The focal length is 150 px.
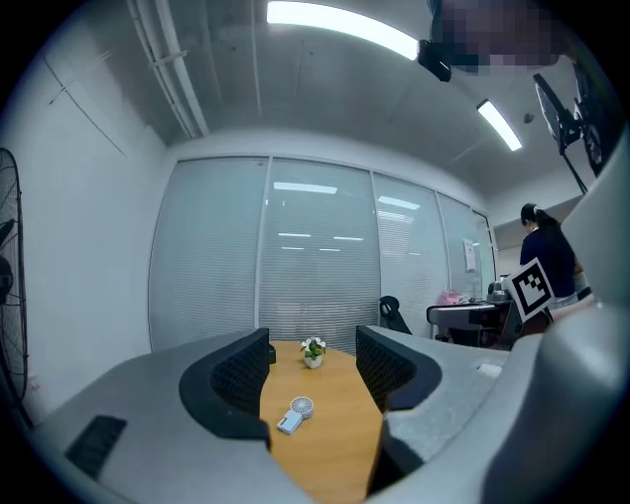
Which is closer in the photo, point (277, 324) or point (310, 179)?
point (277, 324)

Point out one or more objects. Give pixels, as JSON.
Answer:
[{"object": "fan", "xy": [295, 415]}]

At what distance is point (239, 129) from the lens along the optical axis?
137.5 cm

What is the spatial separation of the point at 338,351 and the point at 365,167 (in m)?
1.795

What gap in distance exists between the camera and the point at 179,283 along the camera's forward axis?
1.029m

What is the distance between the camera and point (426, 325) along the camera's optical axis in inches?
53.49

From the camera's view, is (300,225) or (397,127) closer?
(300,225)

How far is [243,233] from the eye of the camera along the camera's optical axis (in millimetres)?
1208

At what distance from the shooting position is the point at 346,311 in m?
1.244

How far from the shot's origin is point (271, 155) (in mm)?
1365

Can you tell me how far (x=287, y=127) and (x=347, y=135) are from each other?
761 millimetres

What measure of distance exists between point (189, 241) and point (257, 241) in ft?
2.108

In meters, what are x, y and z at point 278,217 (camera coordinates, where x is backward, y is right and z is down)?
(-1.284, -0.323, -0.302)

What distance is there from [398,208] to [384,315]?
1169mm

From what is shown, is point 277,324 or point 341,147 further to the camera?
point 341,147

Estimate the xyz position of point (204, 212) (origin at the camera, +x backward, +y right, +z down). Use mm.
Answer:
(-1174, -1004, -359)

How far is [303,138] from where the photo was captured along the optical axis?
58.55 inches

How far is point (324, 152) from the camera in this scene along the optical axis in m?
1.498
